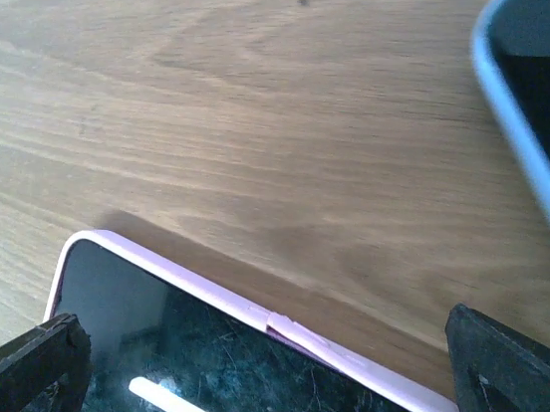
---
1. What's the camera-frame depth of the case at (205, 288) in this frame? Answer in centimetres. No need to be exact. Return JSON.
{"answer_cm": 12}
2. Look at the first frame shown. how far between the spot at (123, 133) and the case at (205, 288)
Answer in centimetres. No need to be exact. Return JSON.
{"answer_cm": 7}
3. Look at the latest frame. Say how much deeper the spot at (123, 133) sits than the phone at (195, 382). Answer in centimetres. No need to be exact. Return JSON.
{"answer_cm": 3}
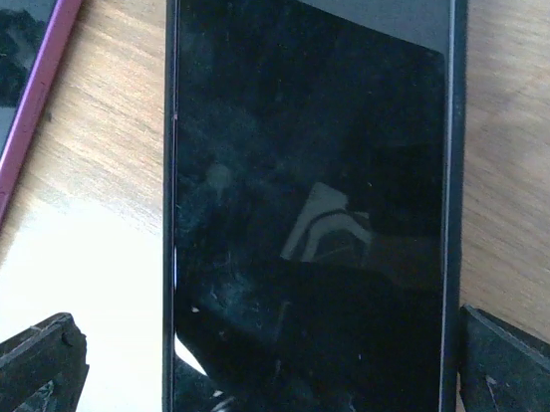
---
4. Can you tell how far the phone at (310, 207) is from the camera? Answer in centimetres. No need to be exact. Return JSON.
{"answer_cm": 10}
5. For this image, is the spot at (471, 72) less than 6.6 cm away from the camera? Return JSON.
{"answer": false}
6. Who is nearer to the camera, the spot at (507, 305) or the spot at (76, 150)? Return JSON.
{"answer": "spot at (507, 305)"}
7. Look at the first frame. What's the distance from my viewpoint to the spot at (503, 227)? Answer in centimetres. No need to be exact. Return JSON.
{"answer_cm": 9}
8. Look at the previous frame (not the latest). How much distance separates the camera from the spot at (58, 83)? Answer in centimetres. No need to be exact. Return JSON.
{"answer_cm": 17}
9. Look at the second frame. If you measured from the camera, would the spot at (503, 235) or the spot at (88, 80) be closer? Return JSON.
{"answer": "spot at (503, 235)"}
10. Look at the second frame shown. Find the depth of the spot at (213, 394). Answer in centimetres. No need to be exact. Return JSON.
{"answer_cm": 11}
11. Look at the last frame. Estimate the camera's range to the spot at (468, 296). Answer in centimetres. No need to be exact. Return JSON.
{"answer_cm": 10}
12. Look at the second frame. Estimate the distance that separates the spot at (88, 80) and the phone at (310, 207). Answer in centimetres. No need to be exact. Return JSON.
{"answer_cm": 9}
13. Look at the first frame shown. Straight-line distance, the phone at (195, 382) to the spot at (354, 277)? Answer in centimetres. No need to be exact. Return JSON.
{"answer_cm": 6}
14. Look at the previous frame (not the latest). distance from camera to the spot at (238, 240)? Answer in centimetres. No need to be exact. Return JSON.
{"answer_cm": 13}
